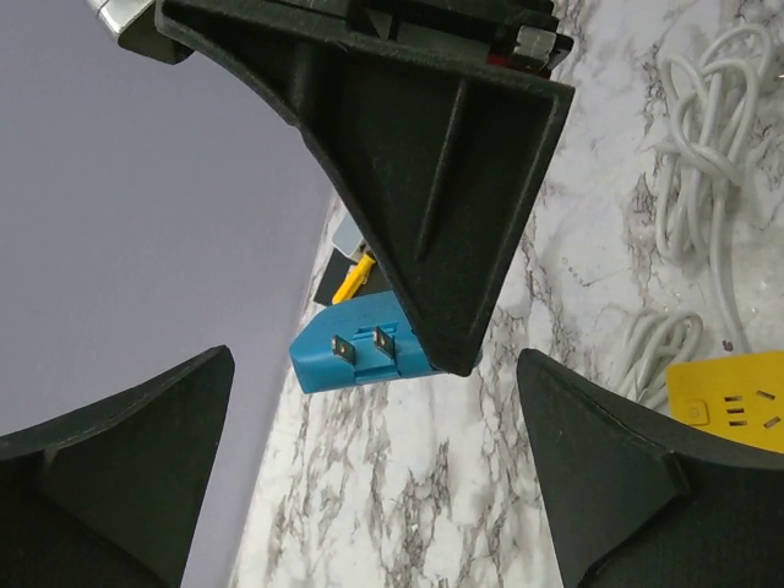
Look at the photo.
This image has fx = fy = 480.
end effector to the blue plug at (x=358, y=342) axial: 0.7 cm
